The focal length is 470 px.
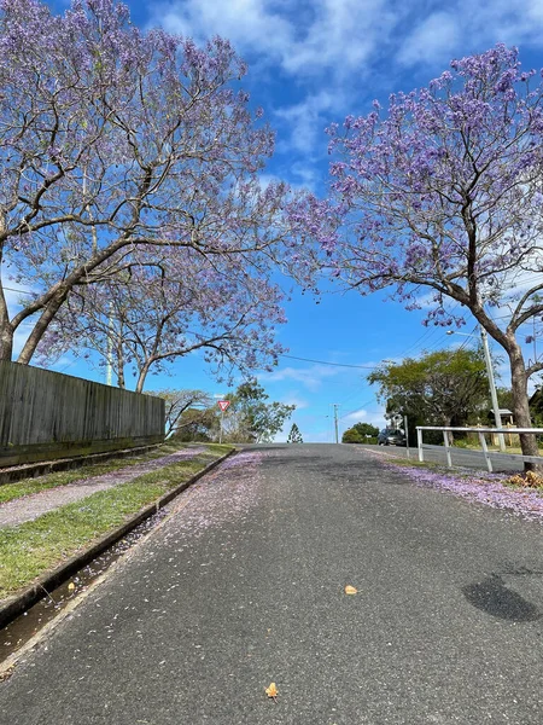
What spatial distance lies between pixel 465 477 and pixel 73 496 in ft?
27.9

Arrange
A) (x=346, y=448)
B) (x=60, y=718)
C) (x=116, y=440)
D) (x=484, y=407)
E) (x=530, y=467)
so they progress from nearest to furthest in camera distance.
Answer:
(x=60, y=718)
(x=530, y=467)
(x=116, y=440)
(x=346, y=448)
(x=484, y=407)

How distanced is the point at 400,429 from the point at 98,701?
3797cm

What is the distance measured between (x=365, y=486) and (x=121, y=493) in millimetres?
4796

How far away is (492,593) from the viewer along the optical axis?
381cm

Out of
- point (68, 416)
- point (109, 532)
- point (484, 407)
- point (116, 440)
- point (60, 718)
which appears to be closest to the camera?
point (60, 718)

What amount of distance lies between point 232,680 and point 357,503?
17.7 feet

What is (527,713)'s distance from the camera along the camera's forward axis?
2.32 metres

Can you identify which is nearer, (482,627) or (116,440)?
(482,627)

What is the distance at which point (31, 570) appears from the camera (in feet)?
14.5

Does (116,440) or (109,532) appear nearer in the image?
(109,532)

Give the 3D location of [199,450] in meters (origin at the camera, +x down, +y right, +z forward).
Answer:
(4.07, -3.34, 22.02)

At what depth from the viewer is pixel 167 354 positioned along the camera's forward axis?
80.1 feet

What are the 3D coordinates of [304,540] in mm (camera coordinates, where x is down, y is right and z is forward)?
(2072, 386, 5504)

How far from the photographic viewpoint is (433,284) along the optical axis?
11484 millimetres

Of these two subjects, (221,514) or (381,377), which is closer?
(221,514)

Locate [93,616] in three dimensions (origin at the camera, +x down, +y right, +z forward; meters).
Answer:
(1.99, -1.40, 3.71)

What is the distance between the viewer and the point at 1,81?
10.1 meters

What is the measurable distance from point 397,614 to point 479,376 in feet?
125

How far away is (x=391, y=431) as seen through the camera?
38219mm

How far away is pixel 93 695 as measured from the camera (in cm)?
259

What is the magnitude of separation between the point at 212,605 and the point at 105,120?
11.0m

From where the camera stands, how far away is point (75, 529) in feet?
19.5
